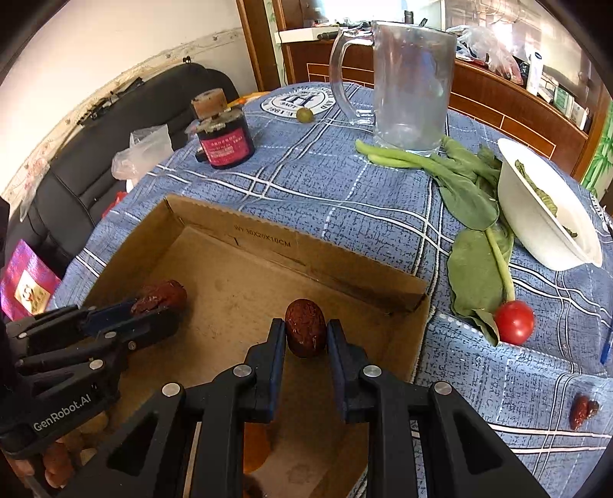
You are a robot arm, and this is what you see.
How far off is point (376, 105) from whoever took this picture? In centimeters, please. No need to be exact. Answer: Roughly 19 cm
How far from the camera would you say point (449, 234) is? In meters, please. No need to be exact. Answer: Roughly 0.16 m
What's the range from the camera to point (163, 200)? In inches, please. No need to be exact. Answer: Roughly 7 in
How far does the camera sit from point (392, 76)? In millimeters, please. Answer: Roughly 148 mm
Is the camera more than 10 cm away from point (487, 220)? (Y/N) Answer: Y
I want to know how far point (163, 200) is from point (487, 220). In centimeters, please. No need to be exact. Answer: Roughly 27 cm
